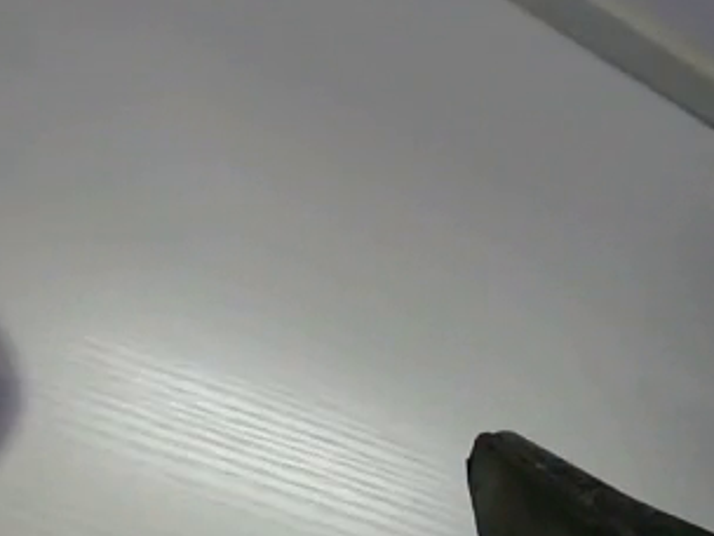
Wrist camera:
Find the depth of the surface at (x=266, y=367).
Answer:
0.33 meters
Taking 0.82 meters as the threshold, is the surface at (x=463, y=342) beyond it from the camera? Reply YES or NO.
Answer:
NO
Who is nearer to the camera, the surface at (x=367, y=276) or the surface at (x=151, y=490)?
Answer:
the surface at (x=151, y=490)
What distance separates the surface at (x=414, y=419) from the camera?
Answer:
0.36 meters
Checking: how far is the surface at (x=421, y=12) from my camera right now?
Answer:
0.41 meters
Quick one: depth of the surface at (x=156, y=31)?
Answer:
0.34 meters
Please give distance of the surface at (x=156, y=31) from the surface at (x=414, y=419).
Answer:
0.18 meters
